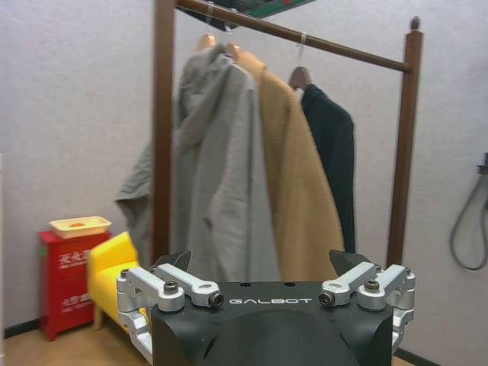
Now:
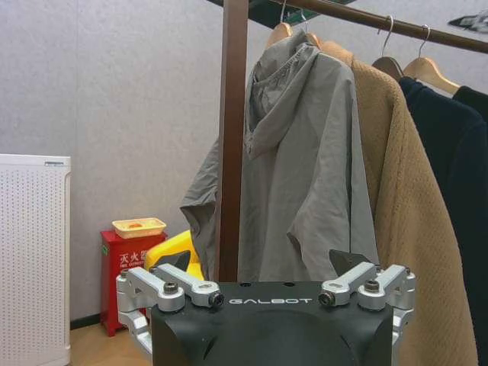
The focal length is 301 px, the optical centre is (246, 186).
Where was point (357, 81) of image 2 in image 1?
[265, 89]
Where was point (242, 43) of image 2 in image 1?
[169, 50]
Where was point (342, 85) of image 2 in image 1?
[246, 94]
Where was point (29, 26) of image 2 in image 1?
out of view
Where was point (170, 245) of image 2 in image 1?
[116, 244]
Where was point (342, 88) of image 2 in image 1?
[246, 95]
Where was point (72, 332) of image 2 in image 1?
[8, 339]
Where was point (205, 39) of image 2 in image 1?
[149, 35]
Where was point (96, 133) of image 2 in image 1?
[30, 129]
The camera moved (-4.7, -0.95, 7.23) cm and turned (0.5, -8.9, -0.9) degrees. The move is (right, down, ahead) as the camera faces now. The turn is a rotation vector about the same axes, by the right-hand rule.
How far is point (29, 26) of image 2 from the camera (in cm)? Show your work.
In image 1: out of view, so can't triangulate
Depth by eye ≈ 153.9 cm
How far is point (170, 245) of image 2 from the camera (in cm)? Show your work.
In image 1: (116, 244)
Lens distortion: small
Corrected for the turn = (116, 244) rotated by (-0.5, 8.9, 0.9) degrees = (167, 242)
Parallax in x = 167 − 170 = -3 px, too small to triangulate
Depth by eye ≈ 178.9 cm
